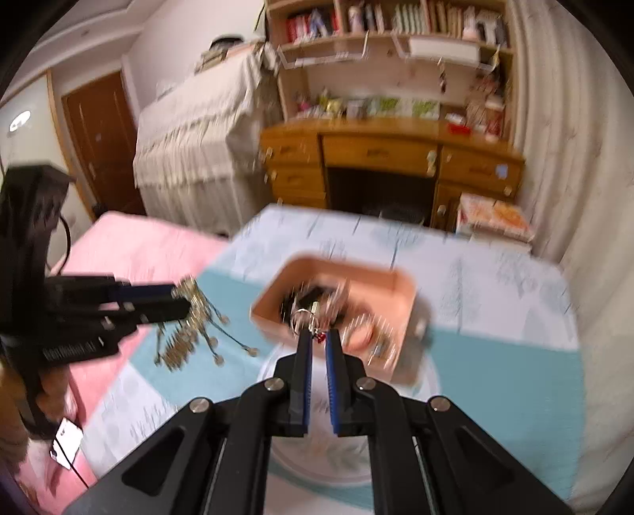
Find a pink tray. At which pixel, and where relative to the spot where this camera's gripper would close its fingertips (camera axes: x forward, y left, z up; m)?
[400,285], offset (0.174, -0.107, 0.020)

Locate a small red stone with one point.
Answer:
(321, 337)

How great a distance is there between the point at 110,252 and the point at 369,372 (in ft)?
3.953

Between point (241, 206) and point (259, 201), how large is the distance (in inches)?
4.23

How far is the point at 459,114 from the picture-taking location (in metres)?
0.929

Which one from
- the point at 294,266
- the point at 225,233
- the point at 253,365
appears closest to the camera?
the point at 253,365

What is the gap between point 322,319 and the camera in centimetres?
27.7

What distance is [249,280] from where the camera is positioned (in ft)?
1.266

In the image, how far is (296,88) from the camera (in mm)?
1116

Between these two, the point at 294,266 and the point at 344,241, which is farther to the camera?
the point at 344,241

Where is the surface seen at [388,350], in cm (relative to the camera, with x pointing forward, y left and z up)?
(25.9, -8.0, -8.8)

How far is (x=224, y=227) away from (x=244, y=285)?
1291mm

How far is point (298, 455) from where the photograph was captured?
0.193 metres

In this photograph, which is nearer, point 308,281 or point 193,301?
point 193,301

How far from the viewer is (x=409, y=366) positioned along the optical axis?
248mm

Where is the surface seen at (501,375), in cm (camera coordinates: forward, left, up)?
(21.0, -22.0, -12.3)

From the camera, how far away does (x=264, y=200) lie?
134.5 centimetres

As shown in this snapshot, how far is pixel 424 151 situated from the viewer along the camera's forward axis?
2.510ft

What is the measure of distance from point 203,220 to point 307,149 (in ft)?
3.038
